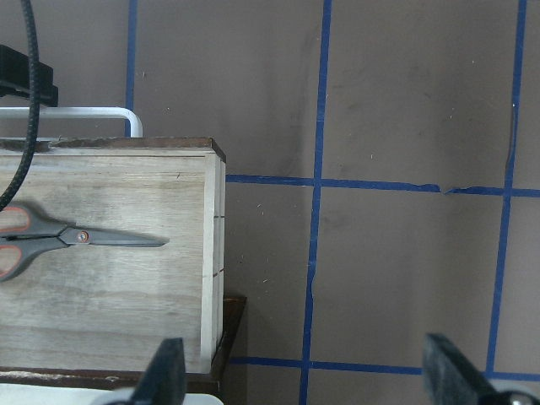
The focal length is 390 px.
You're trying to reach the scissors at 29,234. Move left or right?
=> left
how much further does the gripper need to advance to be level with the scissors at 29,234
=> about 224 millimeters
